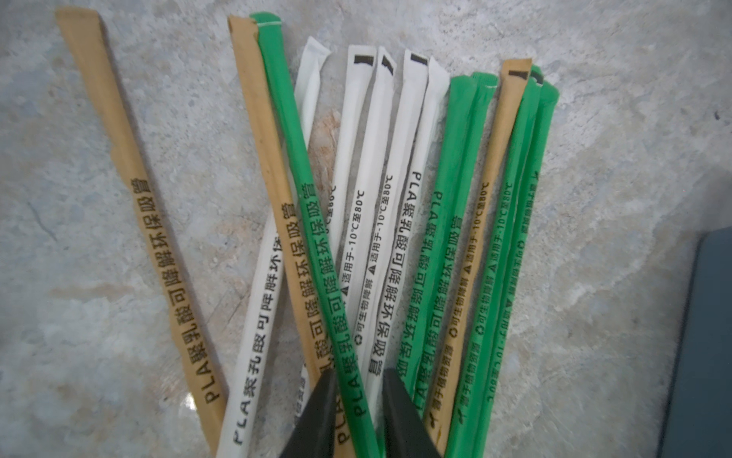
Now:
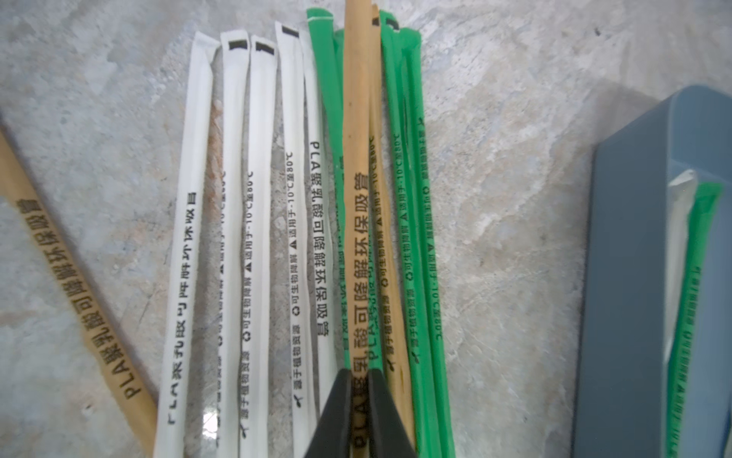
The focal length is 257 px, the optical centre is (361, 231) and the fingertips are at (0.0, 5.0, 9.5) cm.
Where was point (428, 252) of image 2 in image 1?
[505, 307]
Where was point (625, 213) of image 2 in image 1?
out of view
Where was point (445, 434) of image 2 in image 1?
out of view
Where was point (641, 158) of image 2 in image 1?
out of view
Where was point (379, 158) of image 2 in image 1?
[486, 205]
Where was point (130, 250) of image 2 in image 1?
[231, 245]
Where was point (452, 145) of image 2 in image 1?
[557, 204]
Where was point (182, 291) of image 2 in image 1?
[266, 303]
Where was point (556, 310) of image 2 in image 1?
[639, 402]
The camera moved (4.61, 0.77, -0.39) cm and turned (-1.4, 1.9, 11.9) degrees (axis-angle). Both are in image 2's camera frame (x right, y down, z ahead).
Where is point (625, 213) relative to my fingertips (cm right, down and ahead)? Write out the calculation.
Same point in image 1: out of view, so can't triangulate
Depth by eye ≈ 13.6 cm
Right of the camera = (x - centre x) · depth / focal length = (625 - 361) · 13.6 / 257 = 14.0 cm
Down from the camera = (y - centre y) · depth / focal length = (213 - 231) · 13.6 / 257 = -1.0 cm
Offset = (right, down, depth) - fingertips = (14.0, -1.0, 13.6) - (0.0, 5.0, 9.5) = (14.0, -6.0, 4.1) cm
If I closed now, would that point be between the fingertips? no
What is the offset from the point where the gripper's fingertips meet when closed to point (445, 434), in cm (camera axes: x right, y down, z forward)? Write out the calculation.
Same point in image 1: out of view, so can't triangulate
Depth by eye ≈ 12.2 cm
Right of the camera ≈ 4.0 cm
Down from the camera ≈ 9.0 cm
Offset = (right, down, depth) - fingertips = (4.0, 9.0, 12.2) - (0.0, 5.0, 9.5) = (4.0, 4.0, 2.7) cm
If I closed now, would that point be between the fingertips? no
